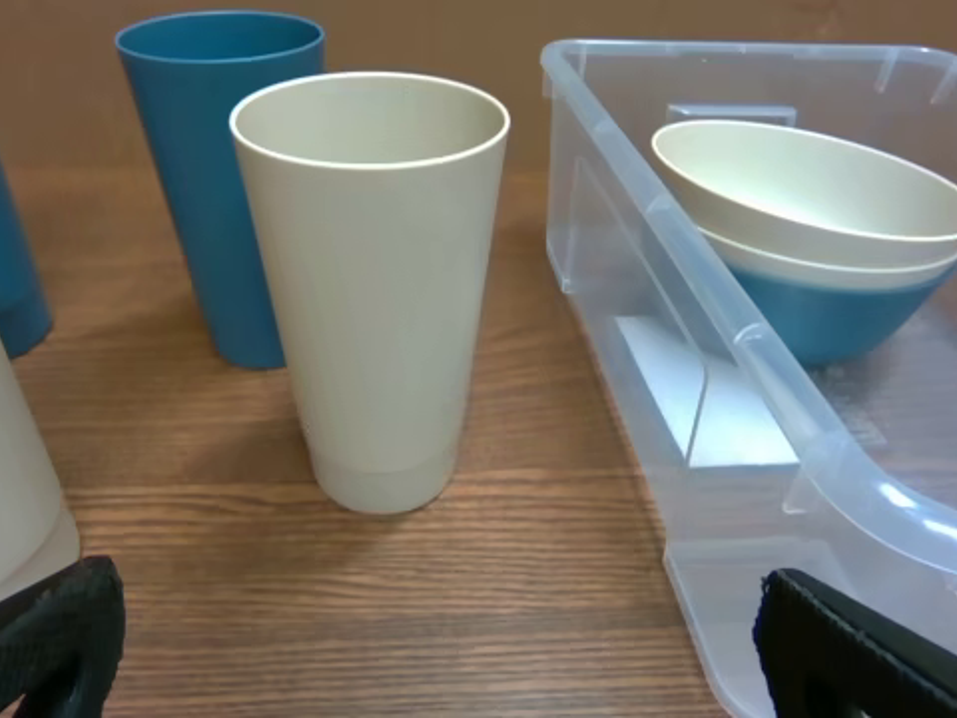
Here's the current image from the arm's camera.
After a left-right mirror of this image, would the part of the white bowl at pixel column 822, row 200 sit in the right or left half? left
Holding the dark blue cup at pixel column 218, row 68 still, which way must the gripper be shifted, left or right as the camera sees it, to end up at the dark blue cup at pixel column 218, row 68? left
